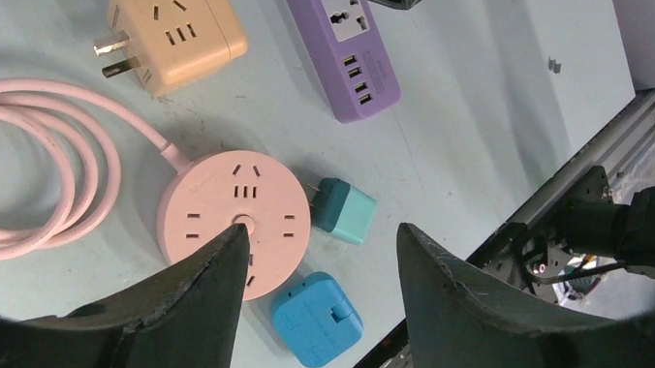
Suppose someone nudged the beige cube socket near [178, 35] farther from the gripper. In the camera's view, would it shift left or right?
Left.
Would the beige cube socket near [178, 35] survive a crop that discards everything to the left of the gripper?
No.
